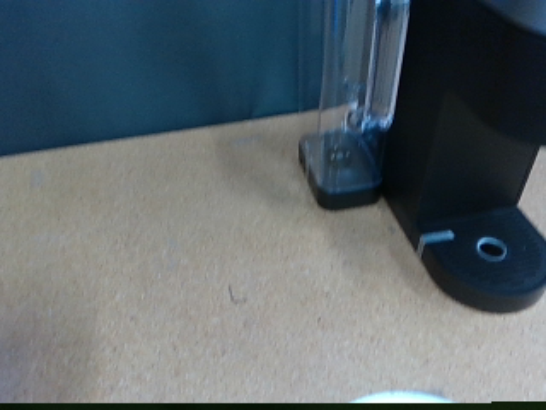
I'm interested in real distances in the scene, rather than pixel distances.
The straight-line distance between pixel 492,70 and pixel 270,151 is 36 centimetres.
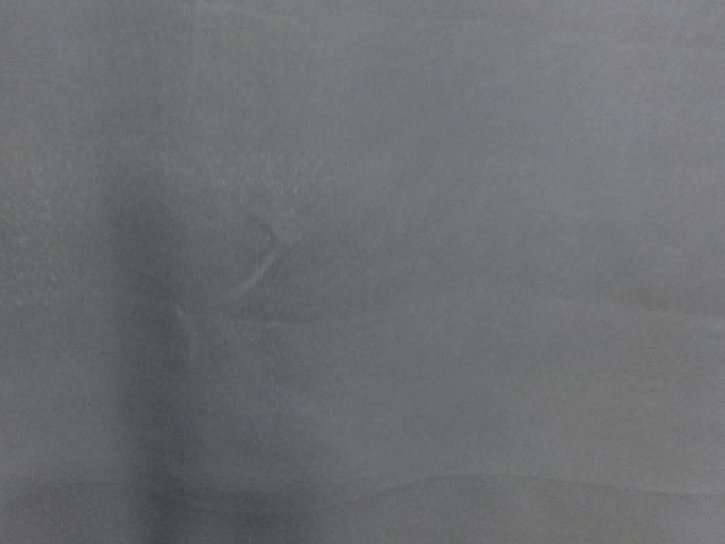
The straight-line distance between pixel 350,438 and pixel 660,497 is 21 centimetres.
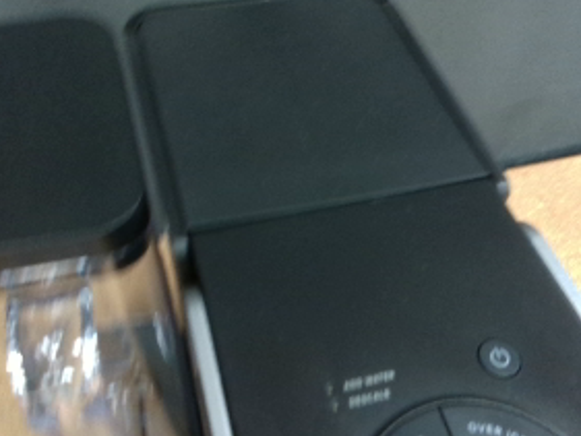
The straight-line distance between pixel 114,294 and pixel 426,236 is 11 centimetres.
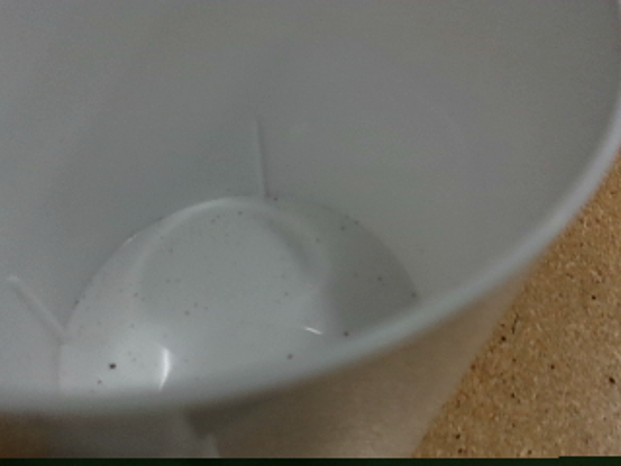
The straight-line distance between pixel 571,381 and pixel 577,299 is 3 centimetres.
